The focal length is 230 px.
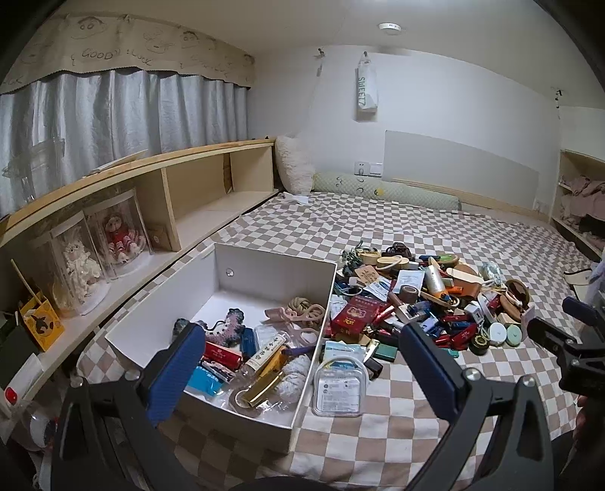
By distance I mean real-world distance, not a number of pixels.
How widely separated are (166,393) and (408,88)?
60.27 inches

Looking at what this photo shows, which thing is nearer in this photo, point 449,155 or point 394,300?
point 394,300

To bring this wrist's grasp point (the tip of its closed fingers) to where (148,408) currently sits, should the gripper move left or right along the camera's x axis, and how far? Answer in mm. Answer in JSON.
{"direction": "left", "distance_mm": 52}

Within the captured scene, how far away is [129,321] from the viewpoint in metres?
0.26

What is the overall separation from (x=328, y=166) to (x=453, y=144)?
0.81 meters

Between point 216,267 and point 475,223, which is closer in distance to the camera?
point 216,267

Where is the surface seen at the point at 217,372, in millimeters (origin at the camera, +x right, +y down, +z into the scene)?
(-124, 169, 301)

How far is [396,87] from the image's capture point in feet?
3.23

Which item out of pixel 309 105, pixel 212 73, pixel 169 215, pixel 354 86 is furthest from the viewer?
pixel 309 105

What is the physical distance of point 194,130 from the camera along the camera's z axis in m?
0.91

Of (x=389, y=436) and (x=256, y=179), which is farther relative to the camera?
(x=256, y=179)

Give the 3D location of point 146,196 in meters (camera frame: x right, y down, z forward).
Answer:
(-0.433, -0.176, 0.533)

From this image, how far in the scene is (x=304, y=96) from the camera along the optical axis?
46.53 inches

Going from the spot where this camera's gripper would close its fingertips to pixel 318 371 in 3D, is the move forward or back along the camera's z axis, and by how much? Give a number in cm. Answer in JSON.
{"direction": "forward", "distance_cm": 18.7}

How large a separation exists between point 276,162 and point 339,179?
0.38 m

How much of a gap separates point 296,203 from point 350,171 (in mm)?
487

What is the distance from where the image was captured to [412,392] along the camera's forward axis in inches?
11.58

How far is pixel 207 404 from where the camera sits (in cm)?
17.6

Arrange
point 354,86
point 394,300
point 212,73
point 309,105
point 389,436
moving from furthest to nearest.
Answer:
point 309,105 → point 354,86 → point 212,73 → point 394,300 → point 389,436

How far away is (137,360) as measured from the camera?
0.881 ft

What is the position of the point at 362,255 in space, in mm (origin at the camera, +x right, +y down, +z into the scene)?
(171, -8, 624)

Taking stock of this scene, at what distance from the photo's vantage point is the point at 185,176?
874 mm

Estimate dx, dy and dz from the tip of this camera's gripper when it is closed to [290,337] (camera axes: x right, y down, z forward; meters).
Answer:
(-0.017, 0.102, 0.256)

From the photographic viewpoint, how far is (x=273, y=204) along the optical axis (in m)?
1.07

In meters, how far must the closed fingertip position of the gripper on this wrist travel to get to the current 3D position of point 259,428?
0.14

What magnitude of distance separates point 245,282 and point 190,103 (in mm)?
937

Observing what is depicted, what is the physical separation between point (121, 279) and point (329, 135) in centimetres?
130.1
